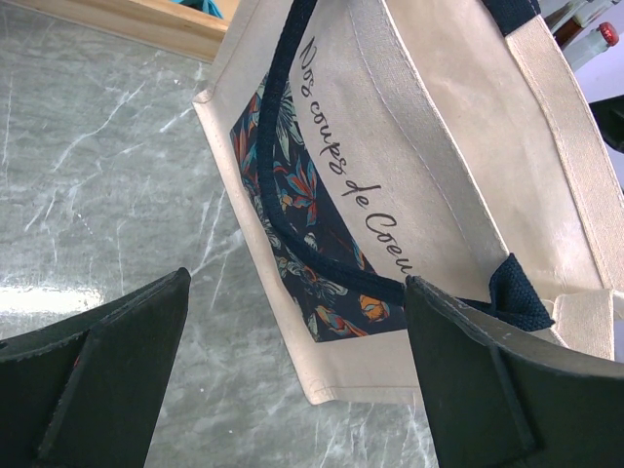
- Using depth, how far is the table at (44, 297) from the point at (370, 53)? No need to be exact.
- 29 cm
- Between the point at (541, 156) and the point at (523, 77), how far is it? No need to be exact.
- 7 cm
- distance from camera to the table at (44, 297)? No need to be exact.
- 29 cm
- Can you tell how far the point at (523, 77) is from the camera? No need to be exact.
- 30 cm
